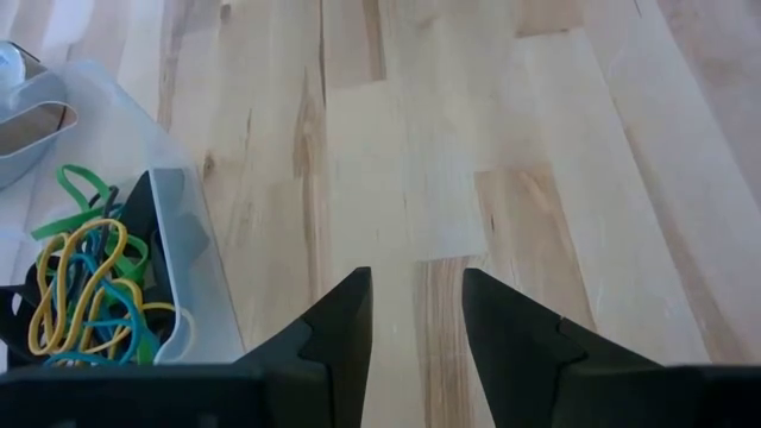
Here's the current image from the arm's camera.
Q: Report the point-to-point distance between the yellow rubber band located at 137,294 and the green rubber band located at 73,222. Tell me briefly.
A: Estimated: 75 mm.
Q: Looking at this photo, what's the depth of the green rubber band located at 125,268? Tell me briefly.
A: Its depth is about 202 mm.
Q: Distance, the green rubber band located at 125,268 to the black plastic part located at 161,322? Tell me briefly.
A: Roughly 36 mm.
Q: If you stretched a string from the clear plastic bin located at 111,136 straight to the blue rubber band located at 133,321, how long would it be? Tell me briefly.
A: 175 mm or so.
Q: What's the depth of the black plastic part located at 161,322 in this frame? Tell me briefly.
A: About 195 mm from the camera.
